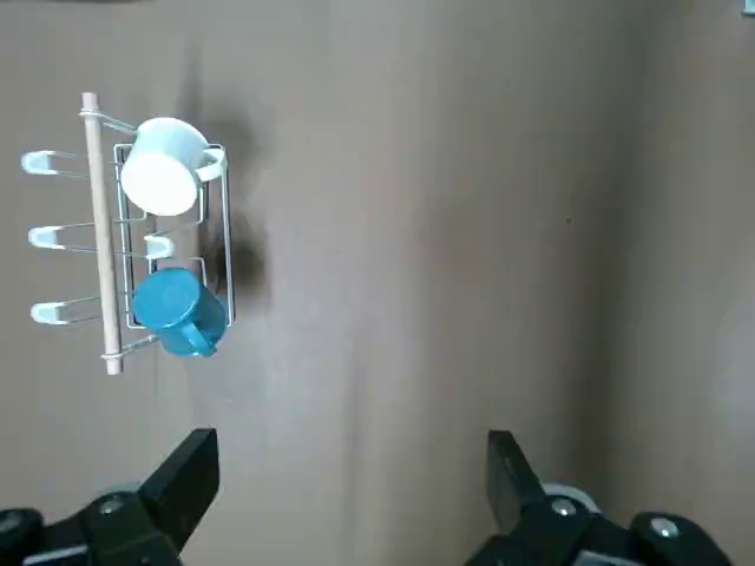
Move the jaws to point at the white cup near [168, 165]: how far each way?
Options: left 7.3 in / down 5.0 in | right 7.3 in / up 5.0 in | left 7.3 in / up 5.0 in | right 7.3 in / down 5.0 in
left 7.3 in / up 5.0 in
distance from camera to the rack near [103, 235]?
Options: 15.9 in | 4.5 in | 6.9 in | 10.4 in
15.9 in
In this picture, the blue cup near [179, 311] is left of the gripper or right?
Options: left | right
left
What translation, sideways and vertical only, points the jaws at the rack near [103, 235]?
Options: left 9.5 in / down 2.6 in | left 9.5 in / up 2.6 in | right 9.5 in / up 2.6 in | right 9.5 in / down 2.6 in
left 9.5 in / up 2.6 in
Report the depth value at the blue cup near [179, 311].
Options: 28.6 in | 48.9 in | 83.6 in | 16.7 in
16.7 in
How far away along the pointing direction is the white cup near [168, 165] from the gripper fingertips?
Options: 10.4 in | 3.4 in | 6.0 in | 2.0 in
10.4 in
